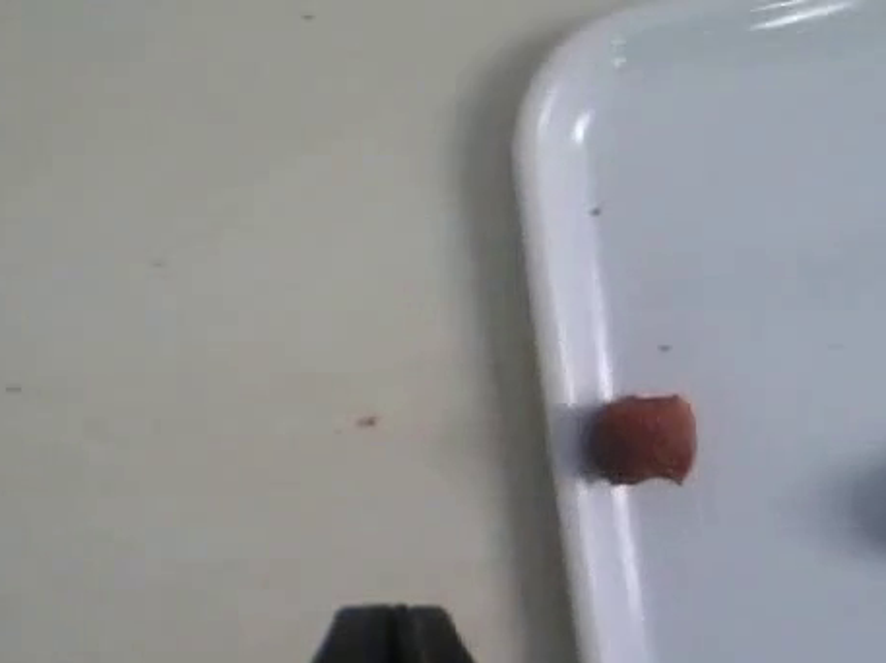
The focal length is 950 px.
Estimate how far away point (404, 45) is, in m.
0.25
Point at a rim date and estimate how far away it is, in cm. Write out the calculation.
Pixel: (640, 439)
Opposite edges: (582, 442), (696, 438)
Size in the image = √((696 − 582)² + (442 − 438)²) = 114 px
Physical size ≈ 2.9 cm
Depth = focal length × physical size ÷ size in the image = 950 × 2.9 ÷ 114 = 24.2 cm
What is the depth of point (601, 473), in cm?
24.6
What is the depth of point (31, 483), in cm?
26.9
